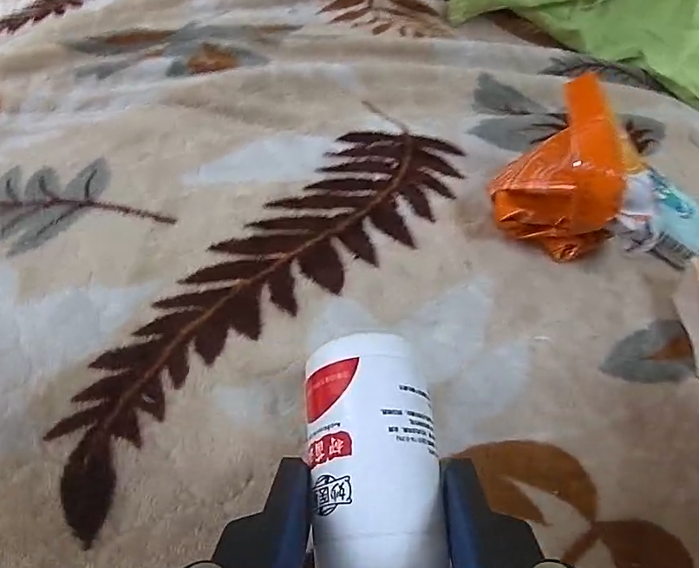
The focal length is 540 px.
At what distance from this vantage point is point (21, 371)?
5.59 inches

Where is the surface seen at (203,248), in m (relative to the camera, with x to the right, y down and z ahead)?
(-0.053, -0.014, 0.191)

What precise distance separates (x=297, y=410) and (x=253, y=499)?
3.1 centimetres

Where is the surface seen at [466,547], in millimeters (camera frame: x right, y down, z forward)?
(20, 46, 85)

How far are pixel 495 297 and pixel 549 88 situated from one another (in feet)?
0.755

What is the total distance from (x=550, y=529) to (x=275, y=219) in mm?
149

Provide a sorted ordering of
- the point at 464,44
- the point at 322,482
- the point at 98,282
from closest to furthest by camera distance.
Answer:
1. the point at 322,482
2. the point at 98,282
3. the point at 464,44

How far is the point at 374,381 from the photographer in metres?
0.115

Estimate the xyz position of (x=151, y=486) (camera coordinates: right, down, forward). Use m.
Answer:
(-0.053, 0.053, 0.128)

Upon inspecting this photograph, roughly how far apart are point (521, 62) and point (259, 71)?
8.43 inches

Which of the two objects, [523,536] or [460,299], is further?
[460,299]

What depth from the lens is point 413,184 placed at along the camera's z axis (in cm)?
23.9

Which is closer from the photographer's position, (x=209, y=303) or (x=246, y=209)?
(x=209, y=303)

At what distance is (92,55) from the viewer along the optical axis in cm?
28.8

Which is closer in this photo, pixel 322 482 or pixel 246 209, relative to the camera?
pixel 322 482

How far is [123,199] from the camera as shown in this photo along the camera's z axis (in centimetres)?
20.2

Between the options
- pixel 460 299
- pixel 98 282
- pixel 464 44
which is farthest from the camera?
pixel 464 44

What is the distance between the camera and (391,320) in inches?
7.28

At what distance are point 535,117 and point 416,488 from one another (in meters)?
0.276

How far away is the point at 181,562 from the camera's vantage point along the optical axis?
11.5 centimetres

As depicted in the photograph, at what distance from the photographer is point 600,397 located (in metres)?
0.178

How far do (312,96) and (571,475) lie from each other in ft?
0.727

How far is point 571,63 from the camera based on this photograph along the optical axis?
1.336 ft
